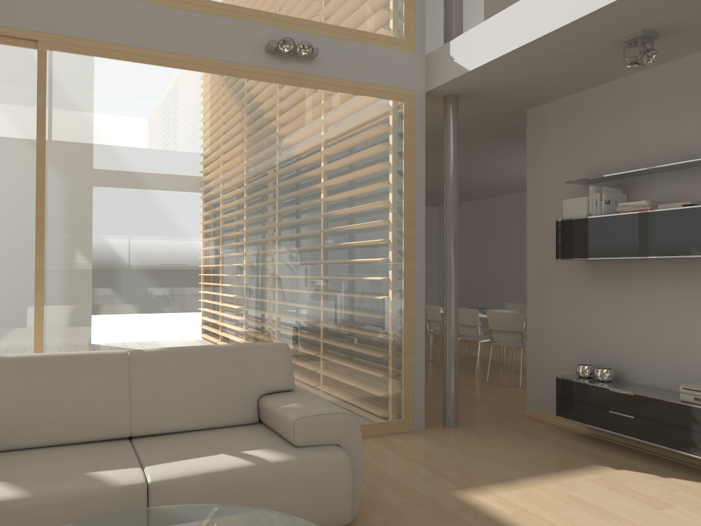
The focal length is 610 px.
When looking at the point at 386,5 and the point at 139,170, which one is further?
the point at 386,5

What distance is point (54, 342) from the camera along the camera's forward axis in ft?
12.1

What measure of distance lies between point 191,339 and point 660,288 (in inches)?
127

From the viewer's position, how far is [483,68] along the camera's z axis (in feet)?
14.1

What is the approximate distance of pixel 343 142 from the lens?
15.0ft

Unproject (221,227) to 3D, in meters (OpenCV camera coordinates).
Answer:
(-0.88, -0.25, 4.15)

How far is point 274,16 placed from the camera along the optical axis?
4.33 meters

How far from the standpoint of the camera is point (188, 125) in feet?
13.3

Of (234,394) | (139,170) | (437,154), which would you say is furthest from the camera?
(437,154)

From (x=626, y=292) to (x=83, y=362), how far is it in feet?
12.0

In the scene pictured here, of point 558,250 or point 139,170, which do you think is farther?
point 558,250

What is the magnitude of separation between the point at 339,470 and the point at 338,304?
6.04ft

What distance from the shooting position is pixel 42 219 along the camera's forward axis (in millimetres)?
3672

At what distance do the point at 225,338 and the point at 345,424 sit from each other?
1478mm

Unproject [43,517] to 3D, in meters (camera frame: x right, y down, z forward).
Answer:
(-1.14, 0.94, 2.25)

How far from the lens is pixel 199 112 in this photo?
4.10 meters

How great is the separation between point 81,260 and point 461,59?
297 cm

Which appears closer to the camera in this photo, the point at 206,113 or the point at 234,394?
the point at 234,394

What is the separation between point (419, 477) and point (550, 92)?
3.15 metres

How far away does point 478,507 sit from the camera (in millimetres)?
3234

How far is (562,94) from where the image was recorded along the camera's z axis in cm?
494

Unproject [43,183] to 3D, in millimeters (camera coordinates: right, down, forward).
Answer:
(-1858, -479, 3674)

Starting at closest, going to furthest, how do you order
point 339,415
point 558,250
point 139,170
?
point 339,415 < point 139,170 < point 558,250
